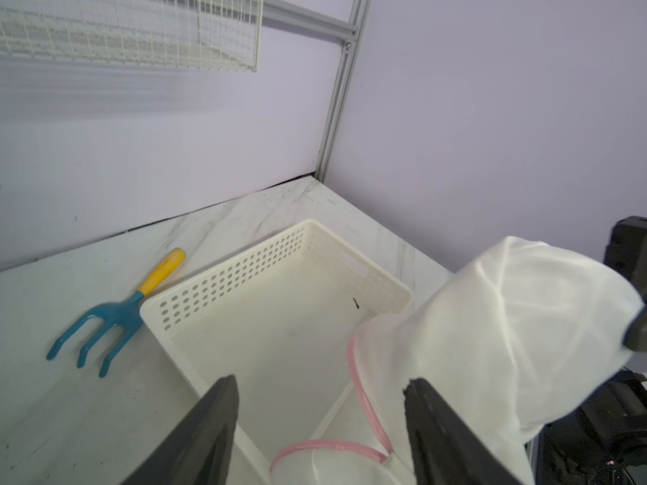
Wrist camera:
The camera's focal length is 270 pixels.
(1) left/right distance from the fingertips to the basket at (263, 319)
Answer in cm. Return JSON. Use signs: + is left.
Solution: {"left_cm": 10.5}
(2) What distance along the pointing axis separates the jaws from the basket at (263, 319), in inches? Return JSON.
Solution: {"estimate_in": 11.4}
